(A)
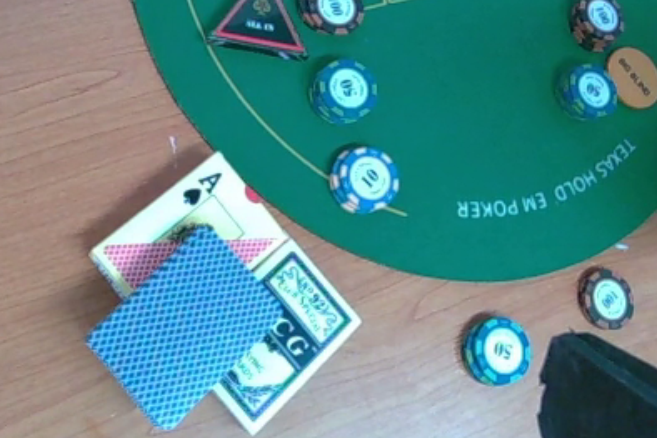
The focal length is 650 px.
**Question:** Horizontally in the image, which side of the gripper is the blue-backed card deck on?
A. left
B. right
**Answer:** A

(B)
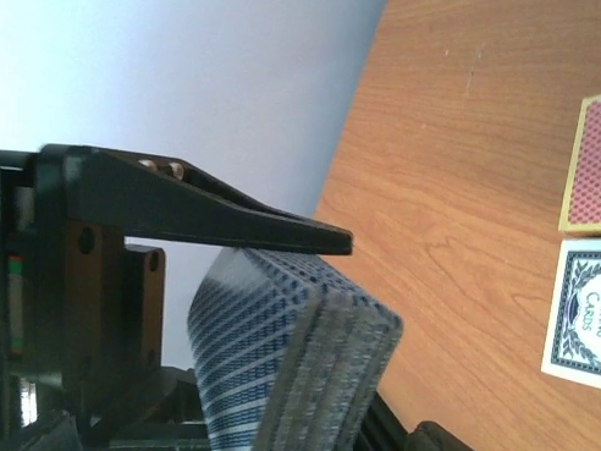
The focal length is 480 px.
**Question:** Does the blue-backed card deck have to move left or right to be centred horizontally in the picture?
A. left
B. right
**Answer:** A

